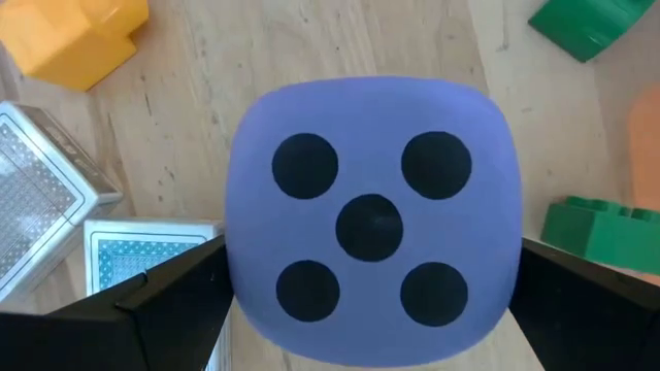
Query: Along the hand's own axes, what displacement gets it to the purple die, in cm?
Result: 0.0 cm to the right; 2.3 cm up; 1.9 cm back.
